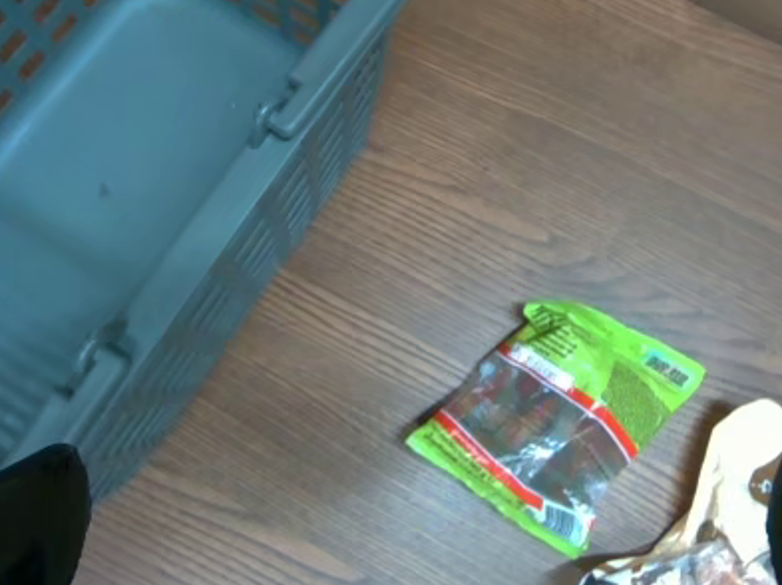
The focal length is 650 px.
Query: Determine the physical width of the packet at (568, 398). In centimeters, please. A rough figure will do. Answer in JSON.
Result: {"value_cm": 12}
Query: What's the distance between the packet at (568, 398) and the basket at (82, 64)? In centimeters, please. A rough figure will do. Answer in JSON.
Result: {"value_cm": 44}
